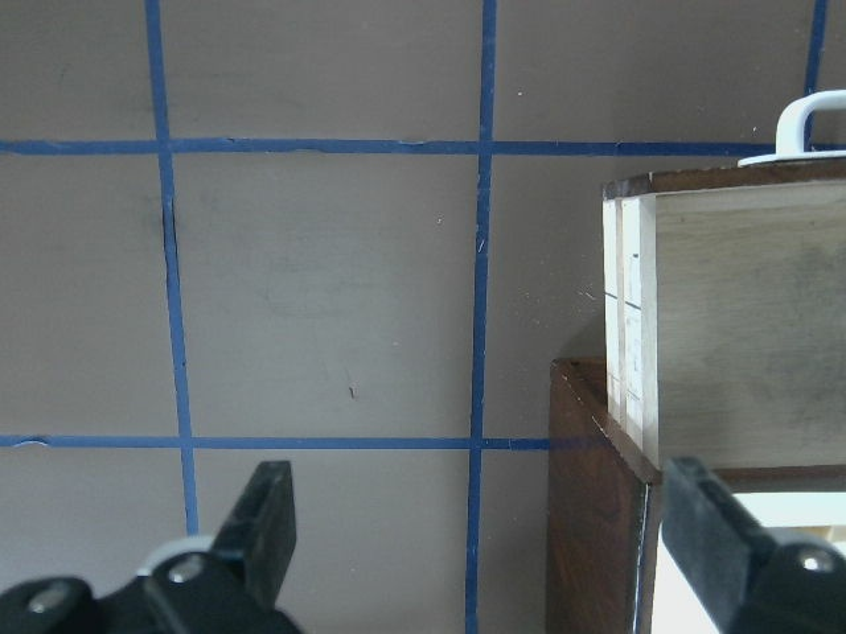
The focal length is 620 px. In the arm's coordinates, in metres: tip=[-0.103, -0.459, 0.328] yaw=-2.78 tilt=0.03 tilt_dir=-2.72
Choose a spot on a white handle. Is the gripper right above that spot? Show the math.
White handle: at (785, 135)
Spot straight below the gripper: (445, 279)
Error right in the image ≈ 0.170 m
Error up in the image ≈ 0.092 m
Image right, in the arm's axes = (cos(yaw), sin(yaw)) = (cos(-2.78), sin(-2.78)) = (-0.935, -0.354)
Image up, in the arm's axes = (-sin(yaw), cos(yaw)) = (0.354, -0.935)
Move = error right × image right + error up × image up = 0.170 × (-0.935, -0.354) + 0.092 × (0.354, -0.935) = (-0.126, -0.146) m
New position = tip + move = (-0.103, -0.459) + (-0.126, -0.146) = (-0.229, -0.605) m
Distance to move = √((-0.126)² + (-0.146)²) = 0.193 m
Lined up (within 0.02 m)? 0.193 ≥ 0.02, so no
